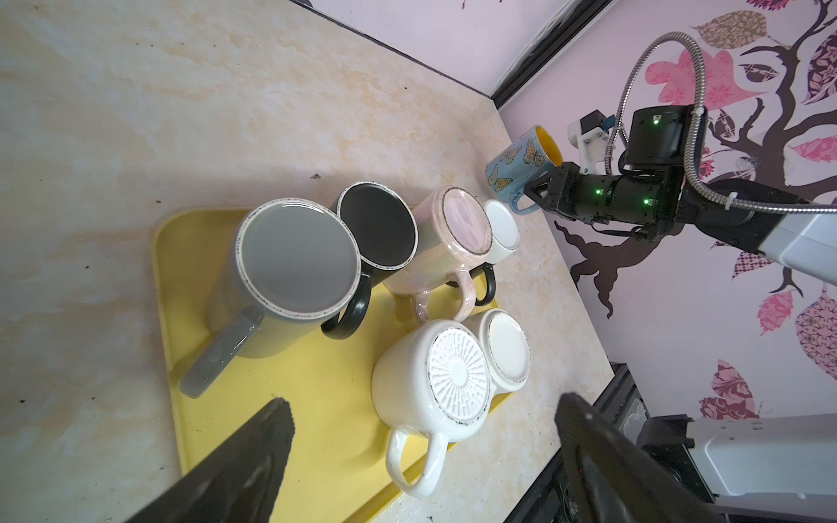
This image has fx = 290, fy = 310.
Question: Estimate the straight-line distance from the gripper tips to the plain white mug at (431,378). Tell me briefly.
Answer: I estimate 14.6 cm.

Question: What's the offset between my fingertips and the black mug at (373,211), per axis of my own frame? Reply in plain English.
Answer: 4.0 cm to the left, 0.2 cm up and 17.8 cm forward to reach the black mug at (373,211).

